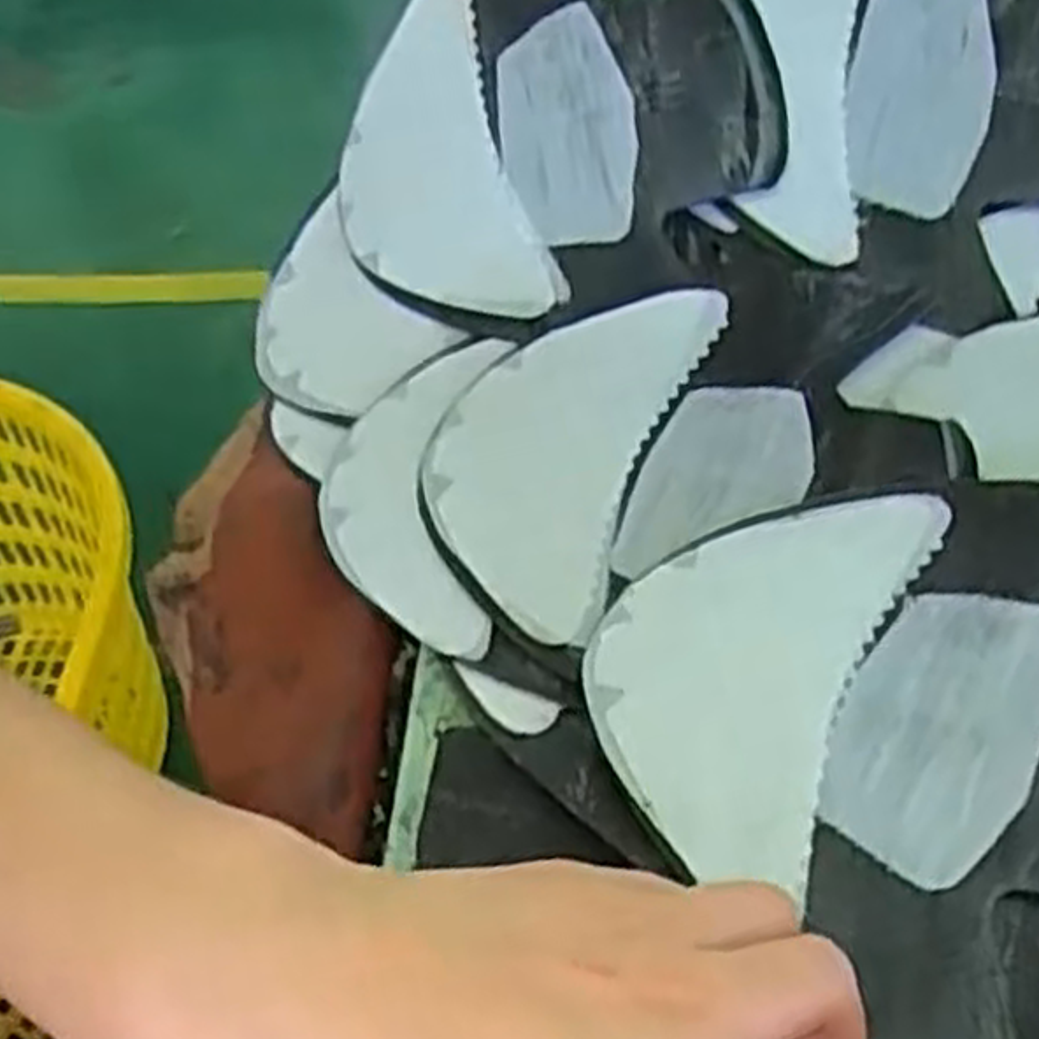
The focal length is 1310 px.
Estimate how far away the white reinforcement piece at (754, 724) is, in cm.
37.9
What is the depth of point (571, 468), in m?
0.438
